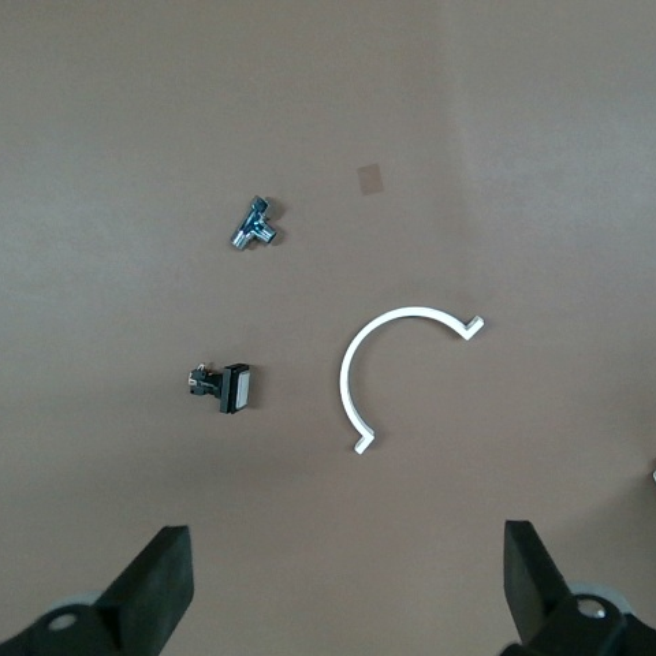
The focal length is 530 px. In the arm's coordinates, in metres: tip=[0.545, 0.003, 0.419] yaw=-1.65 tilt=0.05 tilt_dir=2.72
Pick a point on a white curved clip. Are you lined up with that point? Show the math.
White curved clip: at (466, 331)
Spot straight below the gripper: (381, 339)
Offset right in the picture ≈ 0.092 m
Offset up in the picture ≈ 0.009 m
Picture right, in the arm's axes = (cos(yaw), sin(yaw)) = (cos(-1.65), sin(-1.65)) = (-0.079, -0.997)
Picture up, in the arm's axes = (-sin(yaw), cos(yaw)) = (0.997, -0.079)
Move = offset right · picture right + offset up · picture up = 0.092 · (-0.079, -0.997) + 0.009 · (0.997, -0.079) = (0.002, -0.092) m
Goal = tip + move = (0.545, 0.003) + (0.002, -0.092) = (0.547, -0.089) m
Length of the move = √(0.002² + (-0.092)²) = 0.092 m
Lined up (within 0.02 m)? 0.092 ≥ 0.02, so no
